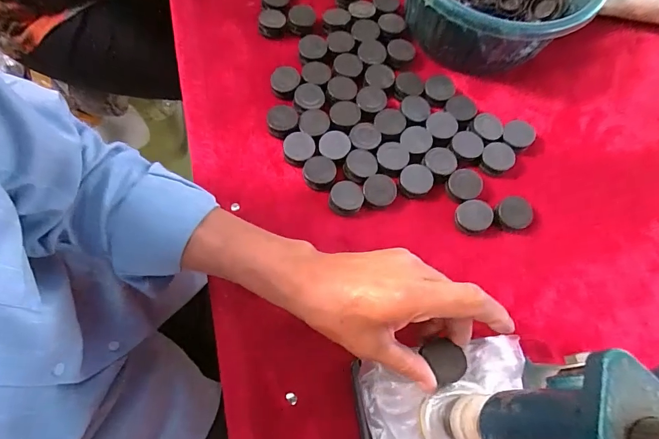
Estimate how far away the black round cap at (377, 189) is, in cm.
39.2
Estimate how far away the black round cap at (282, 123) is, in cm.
42.0
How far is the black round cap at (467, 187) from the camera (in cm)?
40.0
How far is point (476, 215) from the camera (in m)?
0.391
